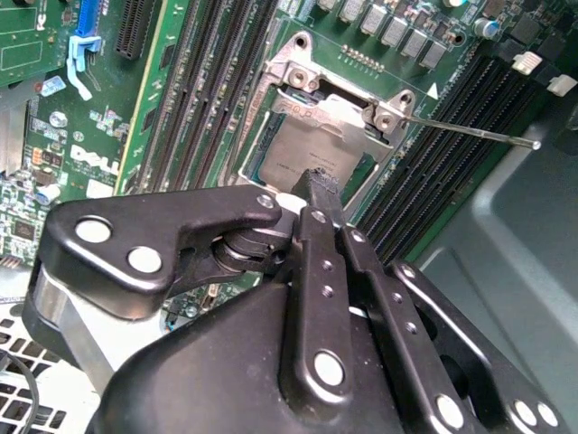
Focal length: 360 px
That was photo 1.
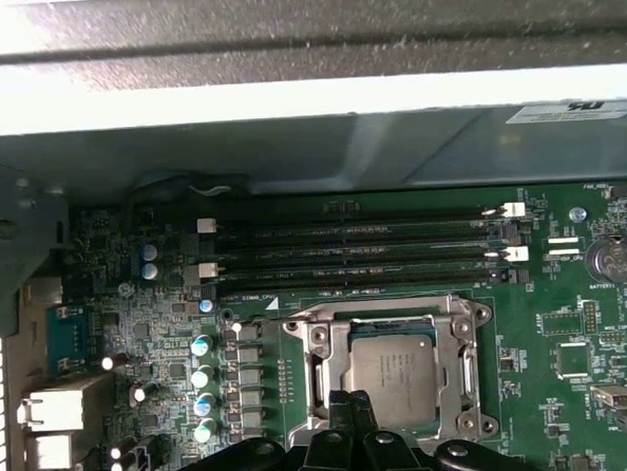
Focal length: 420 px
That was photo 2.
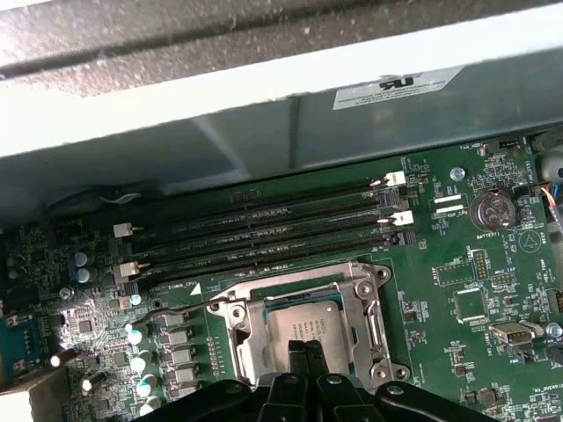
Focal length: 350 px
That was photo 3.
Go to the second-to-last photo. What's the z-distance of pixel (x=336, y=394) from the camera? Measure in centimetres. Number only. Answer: 14.8
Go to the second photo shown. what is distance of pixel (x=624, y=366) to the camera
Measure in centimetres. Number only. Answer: 20.3
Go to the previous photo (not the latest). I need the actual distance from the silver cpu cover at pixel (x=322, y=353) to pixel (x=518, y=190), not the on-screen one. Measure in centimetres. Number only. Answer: 12.7
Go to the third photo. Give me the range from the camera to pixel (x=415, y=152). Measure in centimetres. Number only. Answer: 19.4
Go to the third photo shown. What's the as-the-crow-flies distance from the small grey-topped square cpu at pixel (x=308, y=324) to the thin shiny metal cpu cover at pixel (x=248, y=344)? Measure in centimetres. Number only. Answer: 3.3
